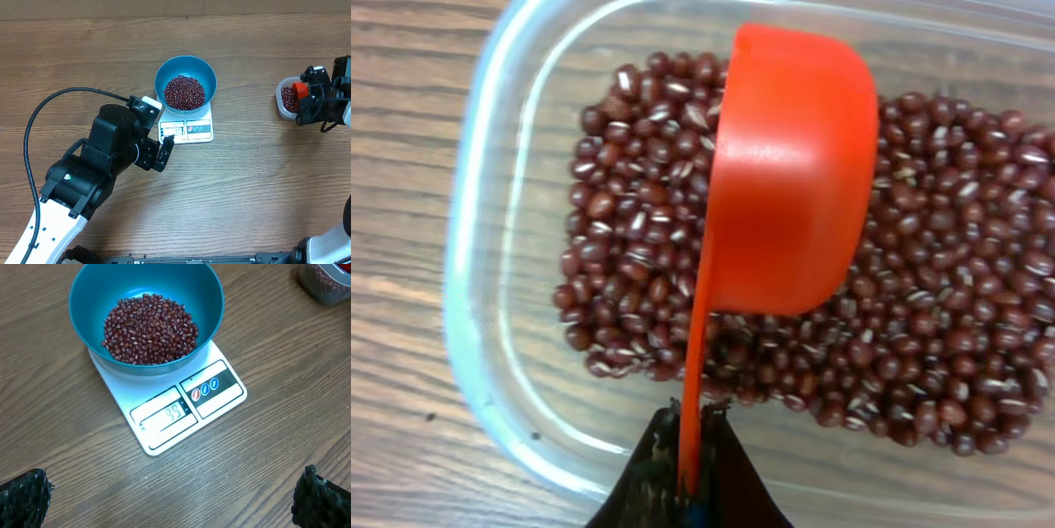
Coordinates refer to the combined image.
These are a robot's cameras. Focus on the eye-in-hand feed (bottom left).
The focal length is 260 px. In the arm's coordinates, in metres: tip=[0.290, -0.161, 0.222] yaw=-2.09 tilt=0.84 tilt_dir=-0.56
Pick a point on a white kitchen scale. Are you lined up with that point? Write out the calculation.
White kitchen scale: at (182, 408)
Spot straight below the gripper: (166, 493)
Error right in the image ~ 0.018 m
Error up in the image ~ 0.099 m
Image right, in the arm's axes = (cos(yaw), sin(yaw)) = (cos(-2.09), sin(-2.09)) = (-0.496, -0.868)
Image up, in the arm's axes = (-sin(yaw), cos(yaw)) = (0.868, -0.496)
Move = error right * image right + error up * image up = 0.018 * (-0.496, -0.868) + 0.099 * (0.868, -0.496) = (0.077, -0.065) m
Target = tip + move = (0.290, -0.161) + (0.077, -0.065) = (0.367, -0.226) m
Length of the move = sqrt(0.077**2 + (-0.065)**2) = 0.101 m
Lined up (within 0.02 m)? 0.101 >= 0.02, so no
